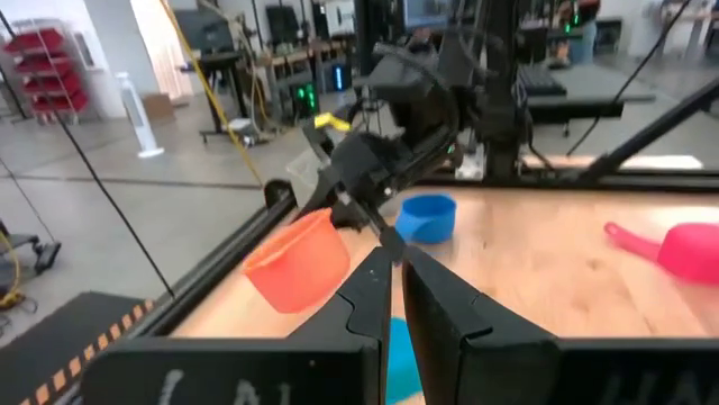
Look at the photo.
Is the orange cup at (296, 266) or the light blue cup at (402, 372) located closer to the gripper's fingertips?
orange cup
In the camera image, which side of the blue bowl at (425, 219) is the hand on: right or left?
left
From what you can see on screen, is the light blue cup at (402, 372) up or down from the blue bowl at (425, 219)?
down
